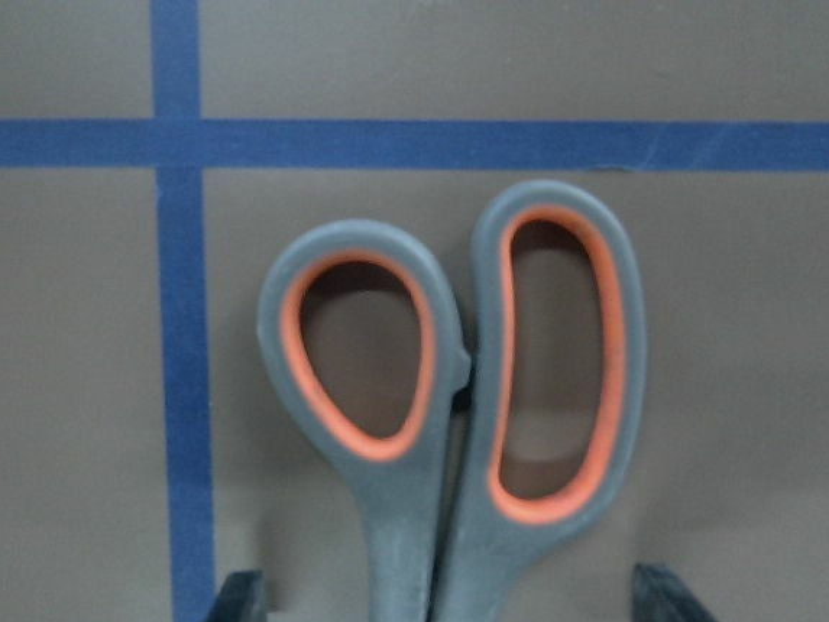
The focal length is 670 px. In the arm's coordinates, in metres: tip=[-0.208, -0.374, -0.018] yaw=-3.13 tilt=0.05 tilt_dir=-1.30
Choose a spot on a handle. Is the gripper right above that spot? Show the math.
Handle: at (499, 528)
Spot straight below the gripper: (445, 591)
Error right in the picture ≈ 0.010 m
Error up in the picture ≈ 0.022 m
Picture right, in the arm's axes = (cos(yaw), sin(yaw)) = (cos(-3.13), sin(-3.13)) = (-1.000, -0.012)
Picture up, in the arm's axes = (-sin(yaw), cos(yaw)) = (0.012, -1.000)
Move = error right × picture right + error up × picture up = 0.010 × (-1.000, -0.012) + 0.022 × (0.012, -1.000) = (-0.010, -0.022) m
New position = tip + move = (-0.208, -0.374) + (-0.010, -0.022) = (-0.218, -0.396) m
Length of the move = √((-0.010)² + (-0.022)²) = 0.024 m
Lined up (within 0.02 m)? 0.024 ≥ 0.02, so no
